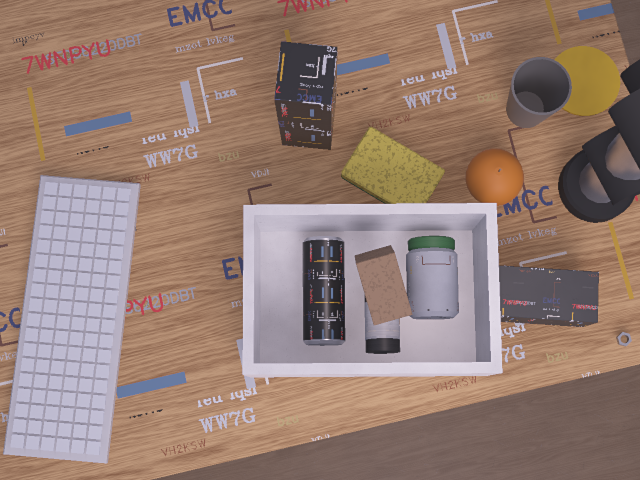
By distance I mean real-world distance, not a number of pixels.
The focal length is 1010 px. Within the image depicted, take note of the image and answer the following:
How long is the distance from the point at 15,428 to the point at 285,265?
39.4 centimetres

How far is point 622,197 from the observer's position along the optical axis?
115.5 cm

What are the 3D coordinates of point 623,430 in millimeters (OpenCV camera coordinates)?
(660, 414, 2195)

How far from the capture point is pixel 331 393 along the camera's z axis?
1282 mm

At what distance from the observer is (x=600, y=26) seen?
53.45 inches

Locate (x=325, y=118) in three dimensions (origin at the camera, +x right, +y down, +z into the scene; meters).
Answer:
(0.006, -0.143, 1.188)

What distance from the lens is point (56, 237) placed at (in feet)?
4.262

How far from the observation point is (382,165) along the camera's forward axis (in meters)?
1.302

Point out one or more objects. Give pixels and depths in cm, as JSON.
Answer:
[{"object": "can", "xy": [323, 291], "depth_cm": 124.6}, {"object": "cup", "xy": [537, 91], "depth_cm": 133.0}]

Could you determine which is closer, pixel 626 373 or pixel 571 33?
pixel 571 33

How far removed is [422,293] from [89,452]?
45.8 cm

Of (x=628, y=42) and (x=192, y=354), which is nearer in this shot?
(x=192, y=354)

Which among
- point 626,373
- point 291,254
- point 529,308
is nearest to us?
point 529,308

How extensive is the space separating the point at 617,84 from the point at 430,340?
423 millimetres

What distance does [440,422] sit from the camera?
2200 mm

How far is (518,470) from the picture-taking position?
7.161ft

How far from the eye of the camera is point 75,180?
4.311ft

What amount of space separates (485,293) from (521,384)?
154 millimetres
